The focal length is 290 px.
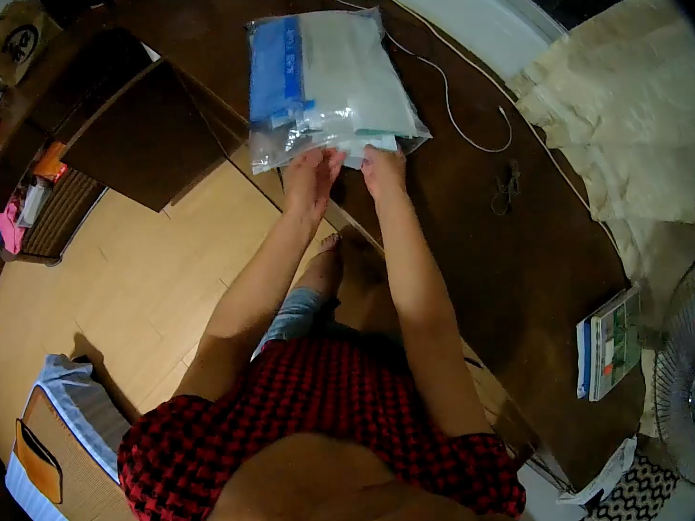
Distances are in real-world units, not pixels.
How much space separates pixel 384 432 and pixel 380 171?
34.4 centimetres

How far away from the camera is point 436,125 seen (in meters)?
0.509

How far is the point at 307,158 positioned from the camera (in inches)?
15.91

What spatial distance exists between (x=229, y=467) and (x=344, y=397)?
16.4 centimetres

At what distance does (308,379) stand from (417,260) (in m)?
0.207

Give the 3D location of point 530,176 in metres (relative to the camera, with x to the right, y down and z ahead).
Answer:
(0.499, -0.231, 0.656)

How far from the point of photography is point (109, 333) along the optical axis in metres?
1.044

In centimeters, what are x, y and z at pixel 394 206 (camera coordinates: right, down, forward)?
(6.7, -7.7, 40.5)

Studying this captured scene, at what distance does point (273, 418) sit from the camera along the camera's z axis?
23.7cm

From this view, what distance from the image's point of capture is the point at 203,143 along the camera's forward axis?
0.894 meters

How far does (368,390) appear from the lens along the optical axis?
30.0 cm

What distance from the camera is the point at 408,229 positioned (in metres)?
0.396

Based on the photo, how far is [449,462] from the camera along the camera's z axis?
0.196 m

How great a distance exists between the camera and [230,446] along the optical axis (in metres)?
0.186

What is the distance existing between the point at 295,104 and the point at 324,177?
0.462 feet

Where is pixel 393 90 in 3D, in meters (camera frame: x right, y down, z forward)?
(0.083, -0.288, 0.432)
